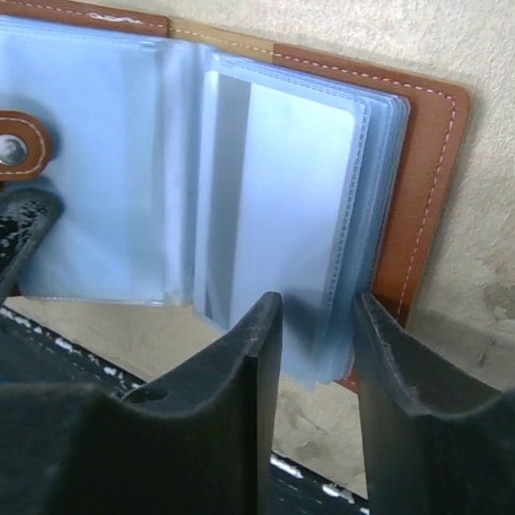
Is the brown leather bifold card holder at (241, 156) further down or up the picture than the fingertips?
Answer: up
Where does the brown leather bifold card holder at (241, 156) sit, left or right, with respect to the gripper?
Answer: left
